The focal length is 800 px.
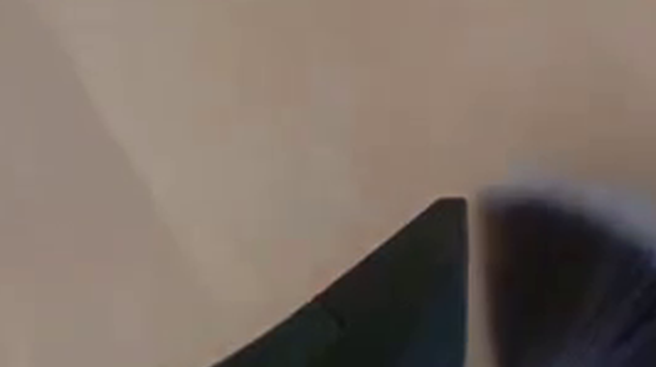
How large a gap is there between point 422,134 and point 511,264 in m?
0.02

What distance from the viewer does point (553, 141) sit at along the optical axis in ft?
0.34

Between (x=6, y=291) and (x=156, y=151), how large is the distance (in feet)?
0.11

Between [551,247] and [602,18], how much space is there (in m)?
0.03

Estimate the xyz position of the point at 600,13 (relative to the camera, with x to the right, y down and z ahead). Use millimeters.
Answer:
(36, -23, 102)

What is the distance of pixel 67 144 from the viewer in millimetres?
134

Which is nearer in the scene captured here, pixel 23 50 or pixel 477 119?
pixel 477 119

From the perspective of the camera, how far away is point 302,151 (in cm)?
11.9

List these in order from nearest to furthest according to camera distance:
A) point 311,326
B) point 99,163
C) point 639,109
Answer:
point 311,326, point 639,109, point 99,163

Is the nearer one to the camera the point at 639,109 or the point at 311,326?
the point at 311,326

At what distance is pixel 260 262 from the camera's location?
0.398 feet

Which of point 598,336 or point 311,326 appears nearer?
point 311,326

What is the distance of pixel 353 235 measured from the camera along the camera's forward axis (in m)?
0.12

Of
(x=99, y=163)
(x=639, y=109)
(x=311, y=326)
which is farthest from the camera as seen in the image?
(x=99, y=163)

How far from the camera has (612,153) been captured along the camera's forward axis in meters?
0.10

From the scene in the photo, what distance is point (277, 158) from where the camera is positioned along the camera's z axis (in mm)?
120

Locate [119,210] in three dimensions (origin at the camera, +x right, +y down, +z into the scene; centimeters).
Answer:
(-3.0, 0.4, 13.0)

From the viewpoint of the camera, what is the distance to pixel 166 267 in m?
0.13

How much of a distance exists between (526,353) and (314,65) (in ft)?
0.17

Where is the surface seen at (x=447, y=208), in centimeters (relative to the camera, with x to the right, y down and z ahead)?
(1.5, 0.3, 10.0)

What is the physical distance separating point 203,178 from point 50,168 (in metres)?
0.03

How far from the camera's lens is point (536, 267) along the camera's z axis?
10.7cm
